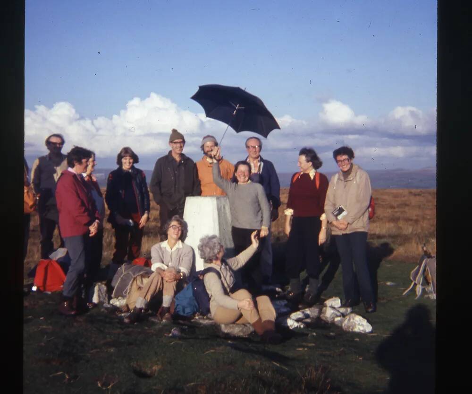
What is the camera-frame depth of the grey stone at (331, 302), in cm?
719.9
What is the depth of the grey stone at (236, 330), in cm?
595.3
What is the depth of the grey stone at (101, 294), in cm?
700.8
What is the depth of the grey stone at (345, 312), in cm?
703.9
